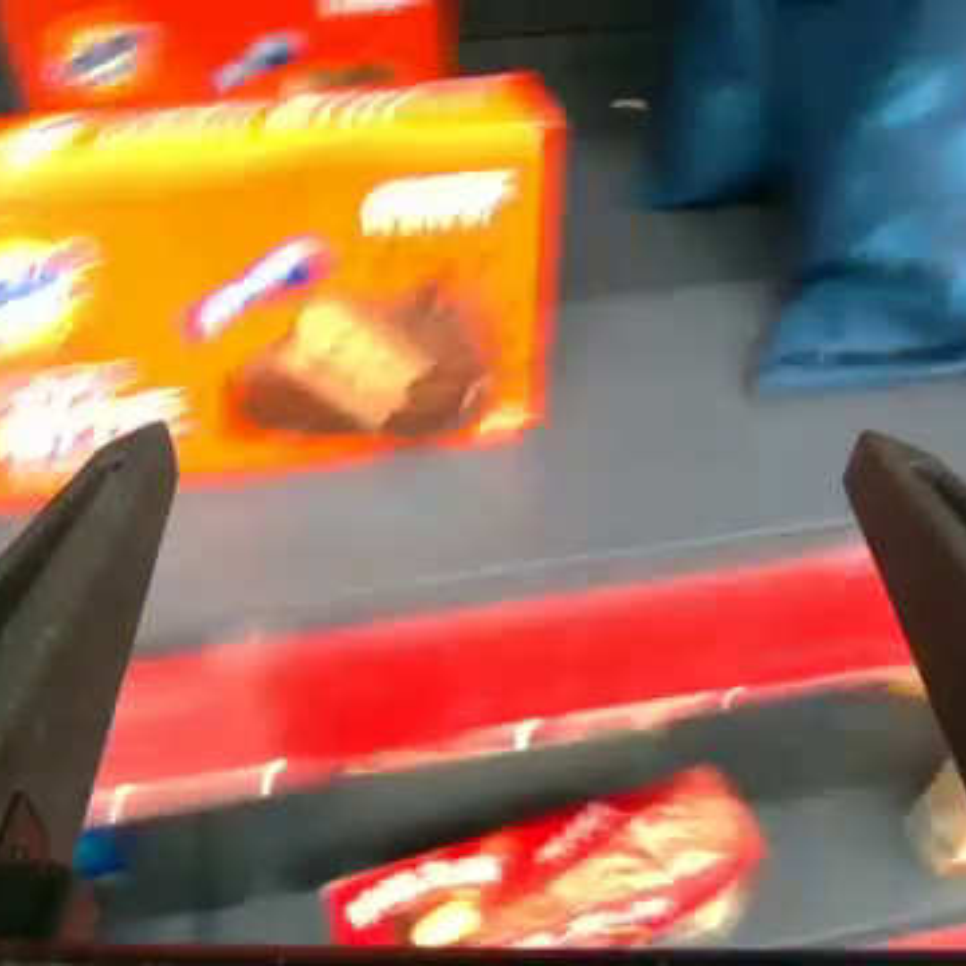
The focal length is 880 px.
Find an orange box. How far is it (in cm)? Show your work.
Location: (248, 269)
Endpoints: (183, 108), (213, 471)
Size in pixels = sqrt((213 - 183)**2 + (471 - 108)**2) = 364 px
Physical size ~ 10.2 cm
Distance from the camera = focal length * physical size / size in pixels = 880 * 10.2 / 364 = 24.7 cm
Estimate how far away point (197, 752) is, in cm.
23.6
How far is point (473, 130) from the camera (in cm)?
21.6
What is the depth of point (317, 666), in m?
0.232
